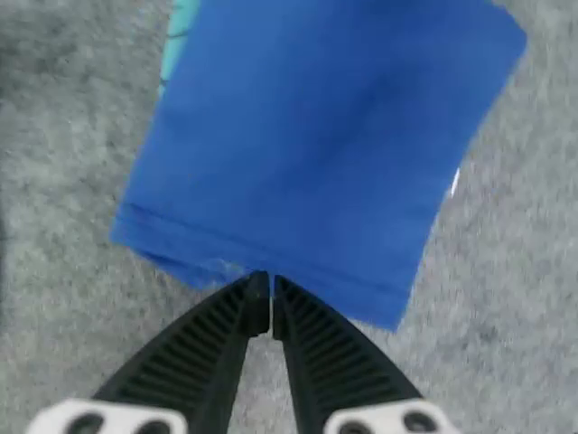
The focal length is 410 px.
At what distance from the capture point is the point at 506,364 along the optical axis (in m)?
0.293

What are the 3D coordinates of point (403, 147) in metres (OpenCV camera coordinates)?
(0.050, -0.033, 0.193)

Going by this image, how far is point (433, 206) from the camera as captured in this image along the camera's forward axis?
0.194 meters

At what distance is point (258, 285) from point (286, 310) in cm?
1.5

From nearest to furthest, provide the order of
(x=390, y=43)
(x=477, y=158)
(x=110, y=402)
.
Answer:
(x=110, y=402), (x=390, y=43), (x=477, y=158)

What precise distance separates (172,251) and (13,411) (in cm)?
16.1

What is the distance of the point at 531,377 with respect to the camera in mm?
297

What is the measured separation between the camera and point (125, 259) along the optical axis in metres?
0.242

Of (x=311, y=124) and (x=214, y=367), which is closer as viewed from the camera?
(x=214, y=367)

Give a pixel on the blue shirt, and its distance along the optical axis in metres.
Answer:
(316,136), 0.192 metres

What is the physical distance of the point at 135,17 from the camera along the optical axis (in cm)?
22.5

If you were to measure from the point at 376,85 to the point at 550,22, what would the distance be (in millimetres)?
158

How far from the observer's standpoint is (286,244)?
19.7 centimetres

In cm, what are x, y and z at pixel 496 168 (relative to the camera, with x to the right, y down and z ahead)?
(13.1, -3.2, 27.1)

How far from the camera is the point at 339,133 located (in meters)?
0.193

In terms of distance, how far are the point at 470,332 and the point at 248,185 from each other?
19.5 cm

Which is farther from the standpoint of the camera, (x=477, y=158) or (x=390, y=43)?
(x=477, y=158)

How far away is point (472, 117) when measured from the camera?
19.2 cm
